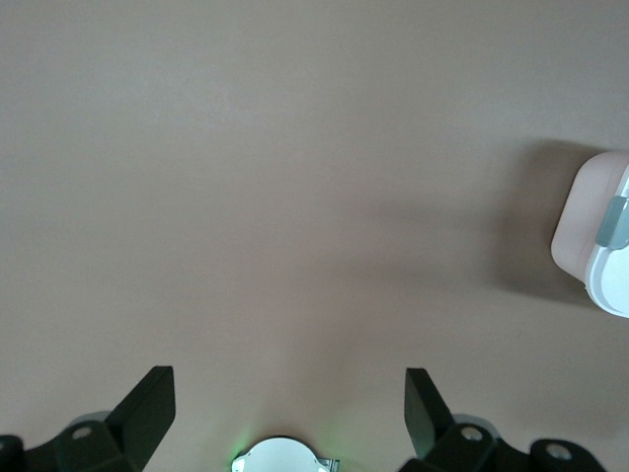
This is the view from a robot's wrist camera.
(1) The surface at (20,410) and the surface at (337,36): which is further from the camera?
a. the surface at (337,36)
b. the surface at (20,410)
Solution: b. the surface at (20,410)
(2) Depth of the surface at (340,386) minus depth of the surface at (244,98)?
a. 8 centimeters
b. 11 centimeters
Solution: b. 11 centimeters
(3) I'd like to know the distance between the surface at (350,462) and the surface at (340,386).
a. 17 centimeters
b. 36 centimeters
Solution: a. 17 centimeters
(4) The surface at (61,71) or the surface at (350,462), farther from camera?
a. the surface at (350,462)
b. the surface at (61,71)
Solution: a. the surface at (350,462)
